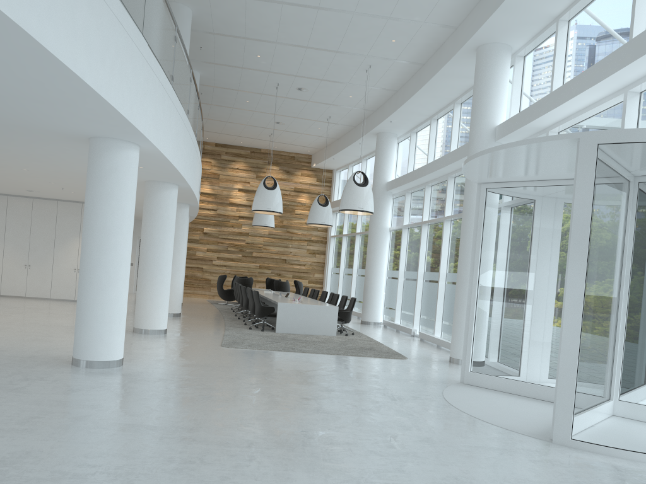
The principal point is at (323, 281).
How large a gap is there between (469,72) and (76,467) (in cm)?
1122

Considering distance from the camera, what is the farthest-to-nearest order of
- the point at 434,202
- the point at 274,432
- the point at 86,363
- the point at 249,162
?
1. the point at 249,162
2. the point at 434,202
3. the point at 86,363
4. the point at 274,432

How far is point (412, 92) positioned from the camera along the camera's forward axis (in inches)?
554

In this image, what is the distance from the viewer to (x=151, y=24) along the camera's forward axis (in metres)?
7.21

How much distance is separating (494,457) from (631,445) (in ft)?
4.71

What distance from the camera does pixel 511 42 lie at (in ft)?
34.5

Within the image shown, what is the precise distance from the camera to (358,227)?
21798 millimetres

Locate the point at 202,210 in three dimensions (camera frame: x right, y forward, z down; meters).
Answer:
(-5.17, 23.94, -2.99)

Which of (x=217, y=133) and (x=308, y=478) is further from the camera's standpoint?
(x=217, y=133)

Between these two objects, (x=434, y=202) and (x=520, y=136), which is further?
(x=434, y=202)

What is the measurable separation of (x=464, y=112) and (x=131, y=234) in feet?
30.4

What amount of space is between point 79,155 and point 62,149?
391 mm

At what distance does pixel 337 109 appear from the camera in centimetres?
1759

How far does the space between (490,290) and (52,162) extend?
7.86 m

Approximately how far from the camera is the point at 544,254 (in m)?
7.99

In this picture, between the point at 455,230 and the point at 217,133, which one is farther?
the point at 217,133

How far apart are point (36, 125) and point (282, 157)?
1789cm

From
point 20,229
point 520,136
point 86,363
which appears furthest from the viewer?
point 20,229

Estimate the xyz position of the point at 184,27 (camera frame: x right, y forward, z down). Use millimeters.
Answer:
(-2802, 11321, -5131)

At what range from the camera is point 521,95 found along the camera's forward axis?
10.9 meters

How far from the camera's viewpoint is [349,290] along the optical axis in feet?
74.0

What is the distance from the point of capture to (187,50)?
37.6ft

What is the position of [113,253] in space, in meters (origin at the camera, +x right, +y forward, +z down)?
(-2.82, 7.55, -0.37)
